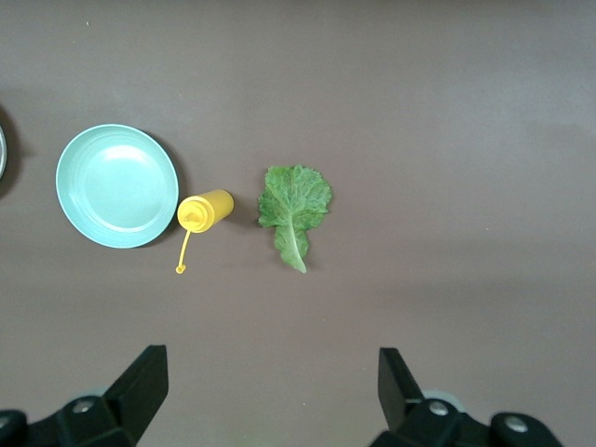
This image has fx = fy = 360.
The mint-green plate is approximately 19.9 centimeters in width.
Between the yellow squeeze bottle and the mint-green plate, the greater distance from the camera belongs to the mint-green plate.
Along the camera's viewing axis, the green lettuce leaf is 57.4 centimeters out.
